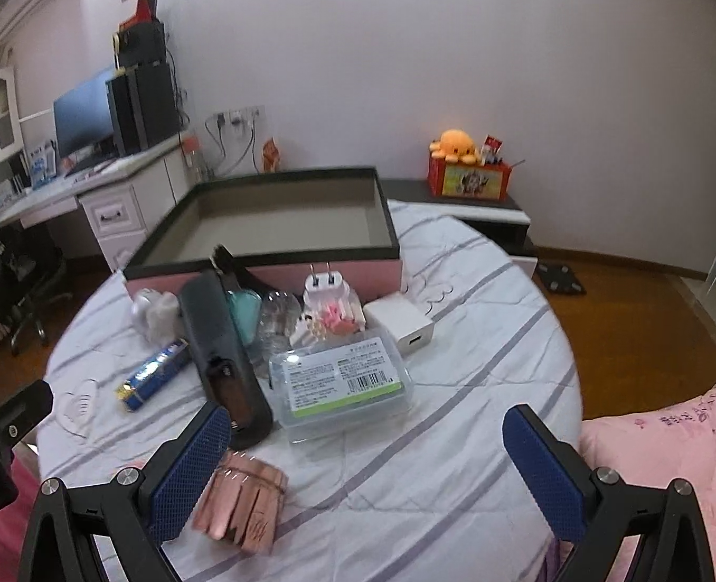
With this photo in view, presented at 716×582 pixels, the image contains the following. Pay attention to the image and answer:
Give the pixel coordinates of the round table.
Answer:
(450, 482)

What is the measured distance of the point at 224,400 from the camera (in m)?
0.208

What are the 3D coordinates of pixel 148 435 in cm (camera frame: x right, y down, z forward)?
(-16.2, 10.7, 19.4)

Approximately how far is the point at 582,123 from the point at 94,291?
2891 mm

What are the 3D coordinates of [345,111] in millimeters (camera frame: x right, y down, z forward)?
(-60, -792, 1284)

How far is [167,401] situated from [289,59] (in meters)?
1.420

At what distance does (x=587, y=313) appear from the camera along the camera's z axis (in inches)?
52.00

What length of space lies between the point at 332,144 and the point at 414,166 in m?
0.389

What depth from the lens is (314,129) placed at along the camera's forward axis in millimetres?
1335

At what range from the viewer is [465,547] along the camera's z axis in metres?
0.137

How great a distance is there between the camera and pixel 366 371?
210 mm

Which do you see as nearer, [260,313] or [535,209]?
[260,313]

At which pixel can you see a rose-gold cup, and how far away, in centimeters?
(242,503), 13.5 centimeters

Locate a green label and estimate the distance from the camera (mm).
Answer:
(342, 387), 201 mm

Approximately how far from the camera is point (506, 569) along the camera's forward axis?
0.121m

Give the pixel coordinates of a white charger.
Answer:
[405,326]

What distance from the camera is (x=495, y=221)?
1.186 metres

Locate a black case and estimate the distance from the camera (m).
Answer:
(223, 360), 0.219 m

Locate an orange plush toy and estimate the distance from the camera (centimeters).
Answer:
(455, 146), 117.5 centimeters

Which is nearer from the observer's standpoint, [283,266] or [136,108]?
[283,266]

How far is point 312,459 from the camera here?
0.625 ft

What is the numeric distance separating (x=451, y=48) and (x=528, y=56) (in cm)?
36.7

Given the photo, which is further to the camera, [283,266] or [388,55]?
[388,55]
